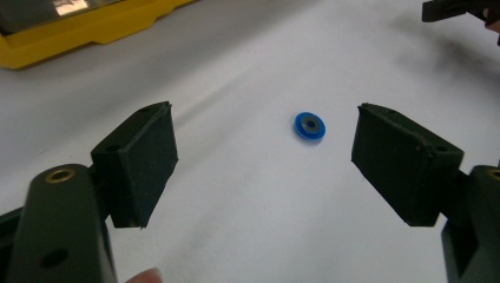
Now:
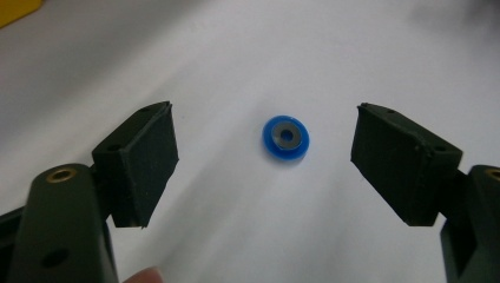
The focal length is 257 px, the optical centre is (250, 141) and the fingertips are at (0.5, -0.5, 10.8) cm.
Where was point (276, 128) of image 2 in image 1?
[303, 119]
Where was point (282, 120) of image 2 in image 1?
[307, 115]
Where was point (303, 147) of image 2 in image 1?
[322, 133]
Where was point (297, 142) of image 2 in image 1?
[318, 128]
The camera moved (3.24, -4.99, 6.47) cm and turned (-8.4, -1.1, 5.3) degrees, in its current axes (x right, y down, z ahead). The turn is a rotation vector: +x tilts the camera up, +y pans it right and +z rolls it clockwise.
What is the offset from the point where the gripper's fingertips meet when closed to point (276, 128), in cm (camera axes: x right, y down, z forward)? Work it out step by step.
Same point in image 1: (303, 119)
Lens distortion: small
Without the rotation = (303, 119) rotated by (8.4, 1.1, -5.3) degrees = (305, 75)
Shift in y = 75 - 128 = -53 px
Pixels from centre = 75 - 141 = -66 px
Depth = (focal length × move down - pixels from centre × move ahead) / shift = (257 × (-4.99) - (-66) × 6.47) / (-53) = (-1282.43 - (-427.02)) / (-53) = -855.41 / (-53) = 16.1 cm
Right of the camera = (x - centre x) × depth / focal length = (276 - 250) × 16.1 / 257 = 1.6 cm
Down from the camera = (y - centre y) × depth / focal length = (128 - 141) × 16.1 / 257 = -0.8 cm
Offset = (right, down, depth) - fingertips = (1.6, -0.8, 16.1) - (0.5, -0.5, 10.8) = (1.1, -0.3, 5.3) cm
Between the fingers? no
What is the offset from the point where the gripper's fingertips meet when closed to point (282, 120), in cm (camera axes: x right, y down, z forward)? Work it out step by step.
Same point in image 1: (307, 115)
Lens distortion: small
Without the rotation = (307, 115) rotated by (8.4, 1.1, -5.3) degrees = (309, 70)
Shift in y = 70 - 120 = -50 px
Pixels from centre = 70 - 141 = -71 px
Depth = (focal length × move down - pixels from centre × move ahead) / shift = (257 × (-4.99) - (-71) × 6.47) / (-50) = (-1282.43 - (-459.37)) / (-50) = -823.06 / (-50) = 16.5 cm
Right of the camera = (x - centre x) × depth / focal length = (282 - 250) × 16.5 / 257 = 2.1 cm
Down from the camera = (y - centre y) × depth / focal length = (120 - 141) × 16.5 / 257 = -1.3 cm
Offset = (right, down, depth) - fingertips = (2.1, -1.3, 16.5) - (0.5, -0.5, 10.8) = (1.6, -0.8, 5.7) cm
Between the fingers? no
